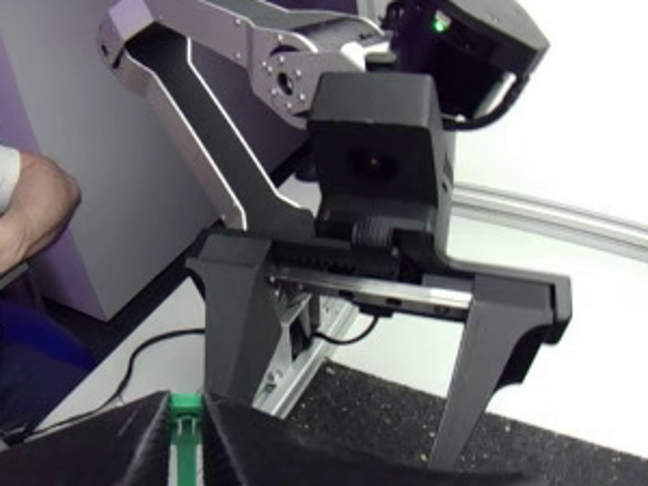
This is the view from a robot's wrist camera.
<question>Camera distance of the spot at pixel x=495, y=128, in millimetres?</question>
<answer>685 mm</answer>
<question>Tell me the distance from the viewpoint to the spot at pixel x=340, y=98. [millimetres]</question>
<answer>161 mm</answer>
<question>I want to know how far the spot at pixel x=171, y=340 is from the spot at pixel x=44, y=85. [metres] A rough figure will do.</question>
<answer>1.08 m</answer>
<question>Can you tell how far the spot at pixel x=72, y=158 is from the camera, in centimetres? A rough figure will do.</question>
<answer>135 cm</answer>
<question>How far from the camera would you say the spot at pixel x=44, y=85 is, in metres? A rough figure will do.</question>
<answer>1.20 m</answer>
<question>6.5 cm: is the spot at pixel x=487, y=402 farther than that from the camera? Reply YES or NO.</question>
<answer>YES</answer>
